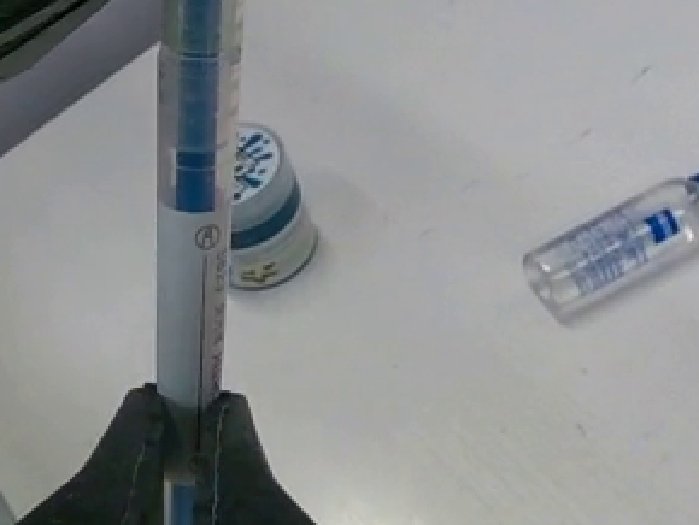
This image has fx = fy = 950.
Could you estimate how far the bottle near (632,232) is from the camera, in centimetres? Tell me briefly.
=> The camera sees the bottle near (632,232) at a depth of 47 centimetres.
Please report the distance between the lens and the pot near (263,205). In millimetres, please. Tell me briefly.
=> The z-distance from the camera to the pot near (263,205) is 492 millimetres.
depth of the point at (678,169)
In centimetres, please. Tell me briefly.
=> In camera coordinates, the point at (678,169) has a depth of 52 centimetres.
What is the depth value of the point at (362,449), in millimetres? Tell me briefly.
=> The depth of the point at (362,449) is 461 millimetres.
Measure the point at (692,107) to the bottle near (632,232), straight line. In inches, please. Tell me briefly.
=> Taking depth into account, the point at (692,107) and the bottle near (632,232) are 5 inches apart.
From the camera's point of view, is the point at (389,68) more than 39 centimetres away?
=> yes
